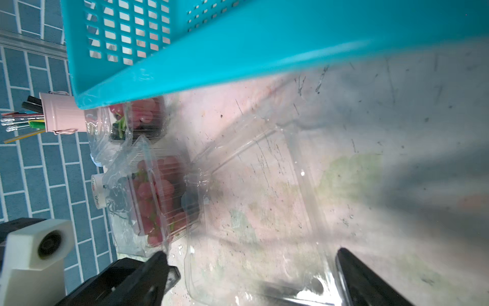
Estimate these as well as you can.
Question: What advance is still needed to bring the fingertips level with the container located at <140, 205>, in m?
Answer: 0.094

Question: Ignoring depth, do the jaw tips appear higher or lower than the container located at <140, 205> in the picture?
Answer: Lower.

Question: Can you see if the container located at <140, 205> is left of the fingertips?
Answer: Yes.

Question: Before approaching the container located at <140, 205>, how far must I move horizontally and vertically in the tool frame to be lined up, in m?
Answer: left by 0.126, down by 0.051

